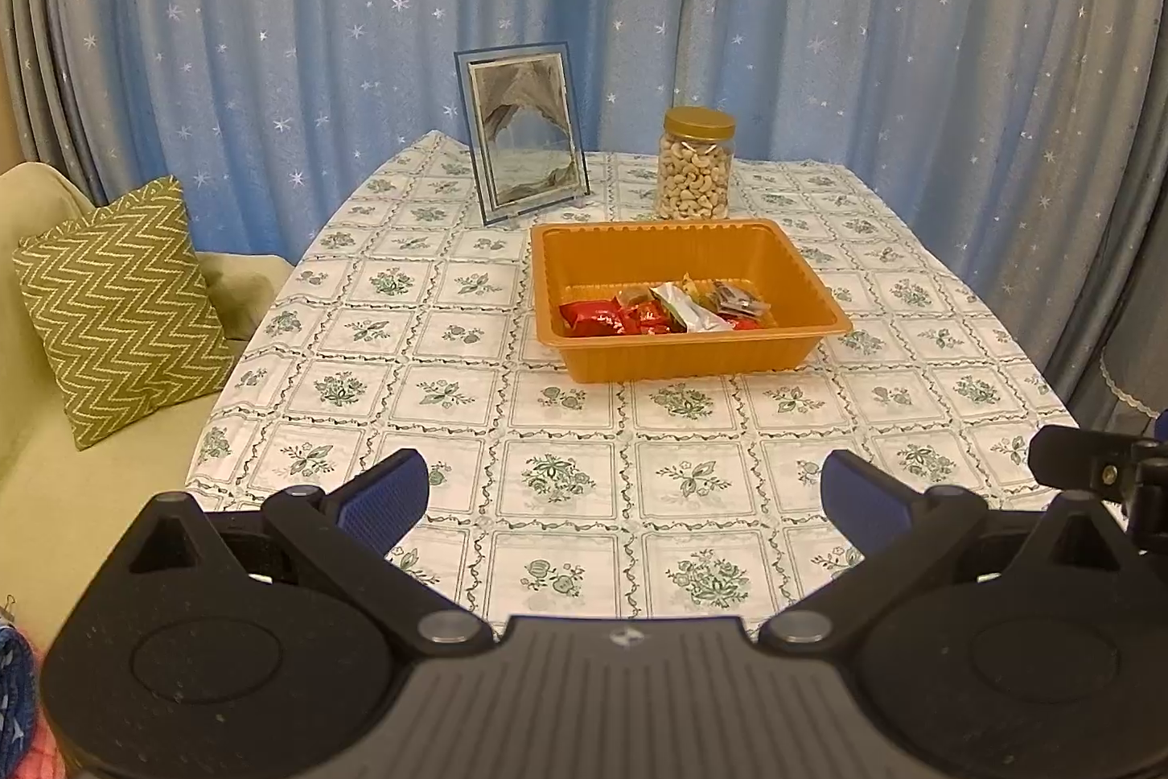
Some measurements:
Input: What's the actual width across the orange tray? Answer in a sentence.
Output: It's about 27.0cm across.
Input: Quick one: depth of the orange tray? Tell me briefly.
Output: About 49.8cm.
Input: Need depth of the snacks from the camera. Tell me briefly.
Output: Around 57.9cm.
Input: So how far away from us is the table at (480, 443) in this picture? Tell me briefly.
Output: Estimated at 44.9cm.
